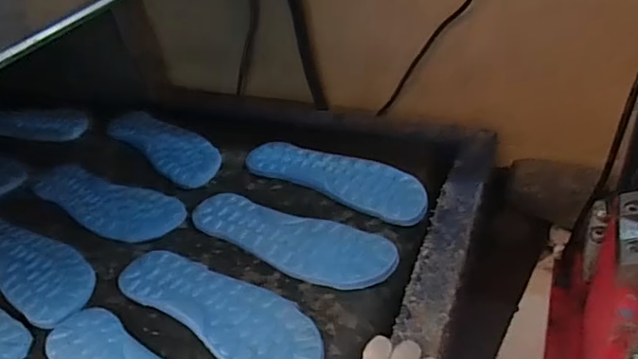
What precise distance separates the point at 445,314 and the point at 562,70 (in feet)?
1.12

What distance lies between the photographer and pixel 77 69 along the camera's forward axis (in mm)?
843

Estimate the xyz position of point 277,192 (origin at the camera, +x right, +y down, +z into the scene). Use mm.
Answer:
(-49, 16, 654)

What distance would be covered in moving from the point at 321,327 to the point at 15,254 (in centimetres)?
36.0

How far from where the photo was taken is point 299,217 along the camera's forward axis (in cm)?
59.4

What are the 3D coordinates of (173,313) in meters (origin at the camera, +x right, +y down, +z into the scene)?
(-0.138, 0.128, 0.524)

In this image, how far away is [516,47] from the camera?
0.64 metres

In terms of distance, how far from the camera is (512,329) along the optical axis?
583 mm

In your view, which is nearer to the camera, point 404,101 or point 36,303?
point 36,303

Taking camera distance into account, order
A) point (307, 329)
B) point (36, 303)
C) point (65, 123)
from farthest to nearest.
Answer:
point (65, 123), point (36, 303), point (307, 329)

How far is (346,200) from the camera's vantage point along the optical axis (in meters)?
0.61

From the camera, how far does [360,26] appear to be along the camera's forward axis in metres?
0.70

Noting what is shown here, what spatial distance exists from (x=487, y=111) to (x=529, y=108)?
0.166 ft

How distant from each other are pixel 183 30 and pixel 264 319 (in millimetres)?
501

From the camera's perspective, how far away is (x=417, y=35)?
2.151 feet

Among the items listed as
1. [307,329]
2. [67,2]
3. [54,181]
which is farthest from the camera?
[54,181]

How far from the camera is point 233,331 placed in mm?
490

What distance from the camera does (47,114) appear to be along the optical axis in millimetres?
864

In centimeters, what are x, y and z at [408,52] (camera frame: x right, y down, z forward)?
(11.2, -15.9, 67.6)

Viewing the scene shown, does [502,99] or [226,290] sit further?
[502,99]

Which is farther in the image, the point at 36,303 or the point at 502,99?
the point at 502,99

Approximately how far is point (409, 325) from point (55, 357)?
0.32 metres

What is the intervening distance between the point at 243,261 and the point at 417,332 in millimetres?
201
